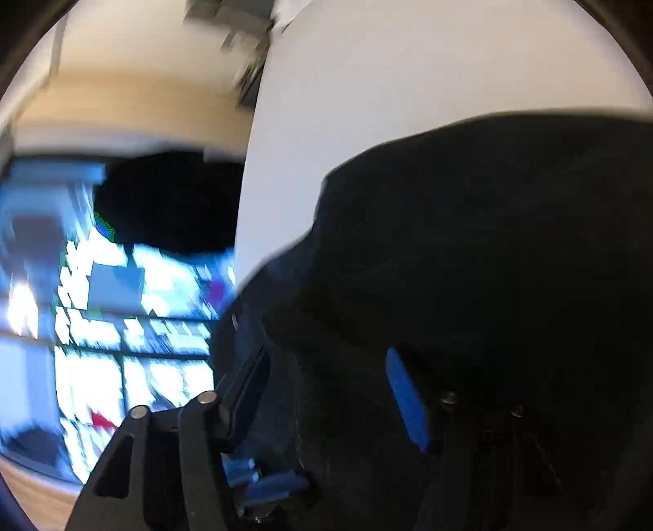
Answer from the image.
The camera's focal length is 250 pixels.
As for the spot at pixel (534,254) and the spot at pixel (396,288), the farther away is the spot at pixel (396,288).
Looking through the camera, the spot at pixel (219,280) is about 97.5 inches away.
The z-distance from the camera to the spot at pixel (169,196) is 33.4 inches.
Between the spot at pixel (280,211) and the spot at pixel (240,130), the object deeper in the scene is the spot at pixel (240,130).
